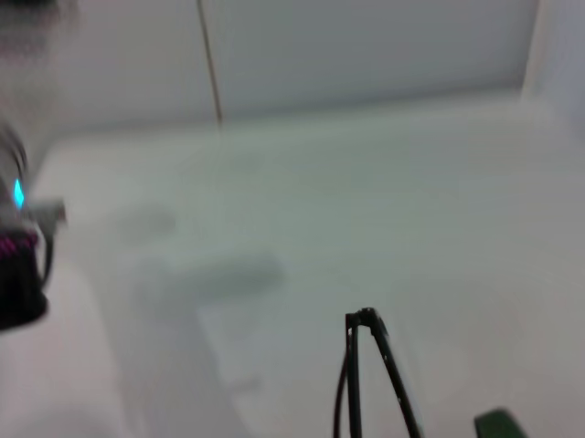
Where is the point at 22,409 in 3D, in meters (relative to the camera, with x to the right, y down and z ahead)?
(-0.191, 0.131, 0.386)

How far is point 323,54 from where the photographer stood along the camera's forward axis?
66.6 centimetres

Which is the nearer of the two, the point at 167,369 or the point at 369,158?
the point at 167,369

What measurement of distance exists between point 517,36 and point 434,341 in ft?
1.507

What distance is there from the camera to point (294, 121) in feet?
2.193

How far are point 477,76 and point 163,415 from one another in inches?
22.33

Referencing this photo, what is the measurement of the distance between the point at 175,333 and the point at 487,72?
525 millimetres

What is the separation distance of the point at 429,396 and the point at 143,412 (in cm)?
19.4

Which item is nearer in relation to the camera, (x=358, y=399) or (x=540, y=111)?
(x=358, y=399)

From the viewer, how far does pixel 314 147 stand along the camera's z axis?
0.621 metres

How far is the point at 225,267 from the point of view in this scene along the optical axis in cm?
47.8

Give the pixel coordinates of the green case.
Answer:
(502, 425)

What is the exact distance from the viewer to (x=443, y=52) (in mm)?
691

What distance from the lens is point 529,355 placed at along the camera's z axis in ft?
1.304

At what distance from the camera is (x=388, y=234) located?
502 millimetres

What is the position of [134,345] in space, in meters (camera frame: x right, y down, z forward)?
(-0.125, 0.096, 0.425)

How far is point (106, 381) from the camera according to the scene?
40.1 cm

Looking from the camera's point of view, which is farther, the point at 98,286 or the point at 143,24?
the point at 143,24
